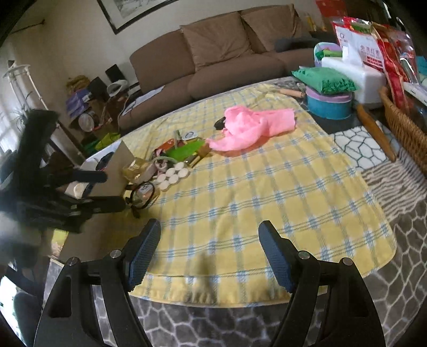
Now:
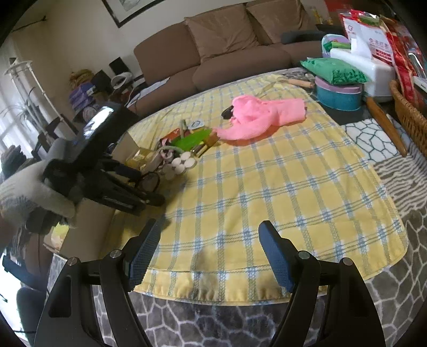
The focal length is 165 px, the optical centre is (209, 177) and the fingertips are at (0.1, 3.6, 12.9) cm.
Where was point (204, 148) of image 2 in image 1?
[197, 159]
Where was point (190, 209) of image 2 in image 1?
[184, 217]
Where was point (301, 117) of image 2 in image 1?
[291, 127]
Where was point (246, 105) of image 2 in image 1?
[238, 117]
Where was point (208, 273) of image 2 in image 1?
[201, 278]
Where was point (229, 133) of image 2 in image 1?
[221, 144]
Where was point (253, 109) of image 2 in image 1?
[245, 121]
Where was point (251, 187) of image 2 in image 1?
[241, 196]
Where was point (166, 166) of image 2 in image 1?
[160, 176]
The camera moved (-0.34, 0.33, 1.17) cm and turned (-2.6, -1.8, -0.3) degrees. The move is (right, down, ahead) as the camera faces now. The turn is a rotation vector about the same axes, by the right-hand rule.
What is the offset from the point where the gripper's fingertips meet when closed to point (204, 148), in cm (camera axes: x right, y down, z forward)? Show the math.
Same point in image 1: (197, 159)
Lens distortion: small
Without the rotation = (197, 159) rotated by (2.6, 1.8, 0.3) degrees = (202, 151)
Disparity in y = 151 − 148 = 3 px, too small to triangulate
Depth by eye ≈ 27.9 cm
Right of the camera = (x − centre x) × depth / focal length = (204 − 209) × 27.9 / 165 = -0.8 cm
Down from the camera = (y − centre y) × depth / focal length = (148 − 177) × 27.9 / 165 = -4.9 cm
Offset = (right, down, depth) − fingertips = (-0.8, -4.9, 27.9) − (0.1, 3.6, 12.9) = (-0.9, -8.5, 15.0) cm
Is that point where the fingertips would close? no
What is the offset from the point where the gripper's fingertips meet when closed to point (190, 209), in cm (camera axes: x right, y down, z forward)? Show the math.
Same point in image 1: (184, 217)
Lens distortion: small
Without the rotation = (184, 217) rotated by (2.6, 1.8, 0.3) degrees = (189, 209)
Disparity in x = 189 − 190 = -1 px, too small to triangulate
Depth by eye ≈ 21.4 cm
Right of the camera ≈ -2.5 cm
Down from the camera ≈ 4.3 cm
Offset = (right, down, depth) − fingertips = (-2.5, 4.3, 21.4) − (0.1, 3.6, 12.9) = (-2.6, 0.7, 8.5) cm
Is that point where the fingertips would close? no
